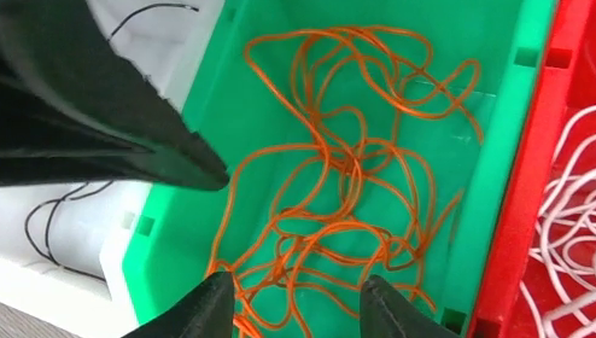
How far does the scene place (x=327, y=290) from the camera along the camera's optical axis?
0.782 ft

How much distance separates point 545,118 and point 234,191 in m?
0.13

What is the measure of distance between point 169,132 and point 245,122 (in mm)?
89

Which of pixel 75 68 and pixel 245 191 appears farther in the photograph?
pixel 245 191

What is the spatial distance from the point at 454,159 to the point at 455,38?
5.6cm

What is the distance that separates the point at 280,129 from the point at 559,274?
0.14m

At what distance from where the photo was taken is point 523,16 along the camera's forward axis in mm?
177

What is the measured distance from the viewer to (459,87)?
0.25 meters

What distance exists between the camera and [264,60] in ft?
0.76

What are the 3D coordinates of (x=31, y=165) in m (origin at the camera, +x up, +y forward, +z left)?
(0.001, 0.145, 0.073)

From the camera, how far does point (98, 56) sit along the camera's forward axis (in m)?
0.11

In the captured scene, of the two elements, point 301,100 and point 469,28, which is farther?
point 301,100

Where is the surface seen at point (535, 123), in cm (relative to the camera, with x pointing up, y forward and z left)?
(1.4, 16.2, -7.3)

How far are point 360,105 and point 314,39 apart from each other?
0.04 m

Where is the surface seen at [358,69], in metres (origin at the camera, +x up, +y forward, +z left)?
(0.049, 0.265, -0.030)

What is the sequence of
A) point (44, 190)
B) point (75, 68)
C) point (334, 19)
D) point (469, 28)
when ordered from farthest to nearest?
point (44, 190) > point (334, 19) > point (469, 28) > point (75, 68)

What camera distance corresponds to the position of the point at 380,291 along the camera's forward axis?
0.12 meters

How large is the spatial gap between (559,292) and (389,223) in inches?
3.04

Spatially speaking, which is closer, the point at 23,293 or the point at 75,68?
the point at 75,68

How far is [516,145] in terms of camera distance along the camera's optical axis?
0.16m

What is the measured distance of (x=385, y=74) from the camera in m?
0.25

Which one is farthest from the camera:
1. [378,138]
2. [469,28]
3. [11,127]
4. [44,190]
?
[44,190]

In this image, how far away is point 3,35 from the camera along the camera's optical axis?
8.1cm
